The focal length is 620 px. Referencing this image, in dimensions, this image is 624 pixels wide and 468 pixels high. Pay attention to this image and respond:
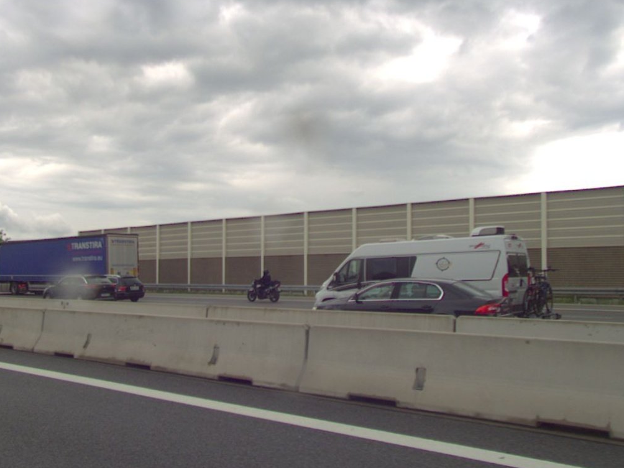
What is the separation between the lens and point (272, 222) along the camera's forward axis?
46964 mm

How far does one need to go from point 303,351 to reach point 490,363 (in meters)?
2.24

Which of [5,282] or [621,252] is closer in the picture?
[621,252]

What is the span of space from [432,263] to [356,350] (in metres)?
10.9

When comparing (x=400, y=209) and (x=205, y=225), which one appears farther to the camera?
(x=205, y=225)

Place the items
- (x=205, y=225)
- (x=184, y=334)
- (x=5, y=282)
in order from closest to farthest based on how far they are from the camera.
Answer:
(x=184, y=334) < (x=5, y=282) < (x=205, y=225)

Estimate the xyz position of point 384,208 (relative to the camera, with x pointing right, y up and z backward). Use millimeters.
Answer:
(4622, 1585, -41641)

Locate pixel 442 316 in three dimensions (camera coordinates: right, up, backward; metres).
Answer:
(2.26, -1.41, -11.20)

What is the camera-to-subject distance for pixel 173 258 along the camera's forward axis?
52785 millimetres

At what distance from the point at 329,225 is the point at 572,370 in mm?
38166

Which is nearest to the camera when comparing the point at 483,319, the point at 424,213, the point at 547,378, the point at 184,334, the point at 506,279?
the point at 547,378

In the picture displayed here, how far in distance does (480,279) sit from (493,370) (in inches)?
433

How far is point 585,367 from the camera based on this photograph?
19.3 feet

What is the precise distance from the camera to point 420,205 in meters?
40.3

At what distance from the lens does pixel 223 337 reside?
8.39m

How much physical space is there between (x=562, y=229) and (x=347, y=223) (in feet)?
44.0

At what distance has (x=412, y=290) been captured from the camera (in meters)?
15.2

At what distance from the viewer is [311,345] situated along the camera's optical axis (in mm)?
7700

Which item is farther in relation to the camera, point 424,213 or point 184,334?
point 424,213

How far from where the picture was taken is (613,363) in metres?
5.75

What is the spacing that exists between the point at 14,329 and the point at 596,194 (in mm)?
31333

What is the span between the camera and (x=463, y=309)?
1317 cm

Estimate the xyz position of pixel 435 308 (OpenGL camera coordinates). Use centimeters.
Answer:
(258, -155, -1347)
